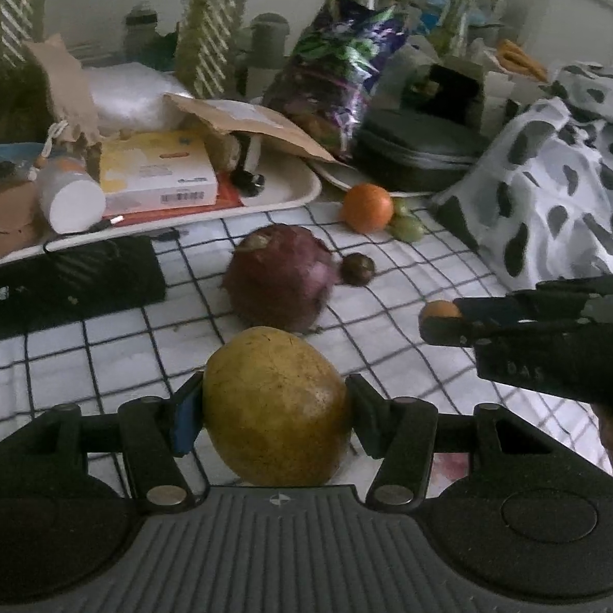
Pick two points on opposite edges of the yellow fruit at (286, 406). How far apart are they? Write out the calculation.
True size ≈ 4.9 cm
Edge pixels: (203, 406), (350, 406)
Size in pixels = 350 − 203 = 147 px
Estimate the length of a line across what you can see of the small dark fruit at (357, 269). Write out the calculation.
True size ≈ 2.9 cm
Edge pixels: (357, 253), (357, 286)
Size in pixels = 286 − 253 = 33 px
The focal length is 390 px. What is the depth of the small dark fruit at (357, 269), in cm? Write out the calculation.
Distance = focal length × true size ÷ size in pixels = 390 × 2.9 ÷ 33 = 34.3 cm
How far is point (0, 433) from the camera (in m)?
0.18
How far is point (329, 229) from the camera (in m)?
0.38
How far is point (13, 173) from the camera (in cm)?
26.2
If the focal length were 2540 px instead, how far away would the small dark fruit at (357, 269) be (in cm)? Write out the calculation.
Distance = focal length × true size ÷ size in pixels = 2540 × 2.9 ÷ 33 = 223.2 cm
